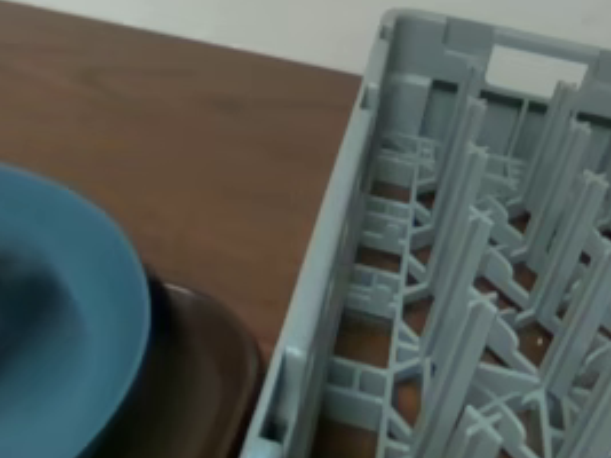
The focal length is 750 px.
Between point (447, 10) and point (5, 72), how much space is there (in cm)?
33.4

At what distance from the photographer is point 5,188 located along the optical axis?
330 millimetres

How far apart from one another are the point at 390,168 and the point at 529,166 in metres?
0.084

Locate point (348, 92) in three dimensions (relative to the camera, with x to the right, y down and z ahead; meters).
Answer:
(0.034, -0.107, 0.577)

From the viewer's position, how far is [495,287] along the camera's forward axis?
0.393m

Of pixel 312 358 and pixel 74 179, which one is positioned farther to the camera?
pixel 74 179

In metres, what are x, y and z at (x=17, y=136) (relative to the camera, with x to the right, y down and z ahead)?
(-0.179, -0.058, 0.452)

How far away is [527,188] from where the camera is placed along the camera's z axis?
457 mm

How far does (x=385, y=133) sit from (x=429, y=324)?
19.5cm

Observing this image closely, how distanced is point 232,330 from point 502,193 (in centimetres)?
21.5

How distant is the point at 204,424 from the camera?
0.978ft

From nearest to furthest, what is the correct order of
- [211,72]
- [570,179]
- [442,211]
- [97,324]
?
[97,324], [570,179], [442,211], [211,72]

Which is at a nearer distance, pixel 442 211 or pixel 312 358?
pixel 312 358

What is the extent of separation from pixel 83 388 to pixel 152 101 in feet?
0.905

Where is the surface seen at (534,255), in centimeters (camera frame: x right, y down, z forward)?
(12.6, 1.4, 41.6)

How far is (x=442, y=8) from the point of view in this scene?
0.568m

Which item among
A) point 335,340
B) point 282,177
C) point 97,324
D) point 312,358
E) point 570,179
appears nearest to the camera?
point 312,358

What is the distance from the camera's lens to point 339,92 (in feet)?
1.882

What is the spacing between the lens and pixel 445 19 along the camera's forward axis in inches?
17.16

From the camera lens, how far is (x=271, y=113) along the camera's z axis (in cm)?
53.2

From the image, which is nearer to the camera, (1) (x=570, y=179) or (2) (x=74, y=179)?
(1) (x=570, y=179)

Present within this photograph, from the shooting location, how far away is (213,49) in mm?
607

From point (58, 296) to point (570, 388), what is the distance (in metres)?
0.225
